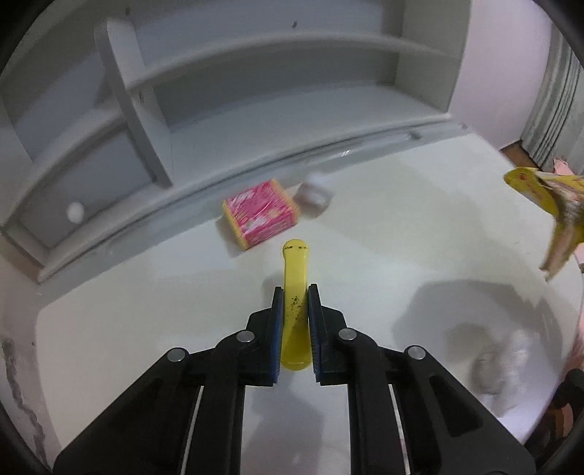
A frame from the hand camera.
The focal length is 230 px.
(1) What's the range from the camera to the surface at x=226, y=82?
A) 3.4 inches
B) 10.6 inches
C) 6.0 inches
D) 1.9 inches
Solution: B
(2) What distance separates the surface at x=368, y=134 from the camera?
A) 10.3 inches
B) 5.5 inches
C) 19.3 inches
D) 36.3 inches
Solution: A
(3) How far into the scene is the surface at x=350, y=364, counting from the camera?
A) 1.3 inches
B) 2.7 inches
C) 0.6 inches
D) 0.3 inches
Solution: B
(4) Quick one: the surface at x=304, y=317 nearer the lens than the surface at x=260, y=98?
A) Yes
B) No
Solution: A
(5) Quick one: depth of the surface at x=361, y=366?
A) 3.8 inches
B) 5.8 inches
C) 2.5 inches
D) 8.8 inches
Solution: C
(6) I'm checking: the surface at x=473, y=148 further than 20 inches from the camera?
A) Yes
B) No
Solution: B
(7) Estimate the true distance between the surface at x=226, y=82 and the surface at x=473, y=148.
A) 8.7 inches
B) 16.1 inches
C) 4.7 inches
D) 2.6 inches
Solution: B
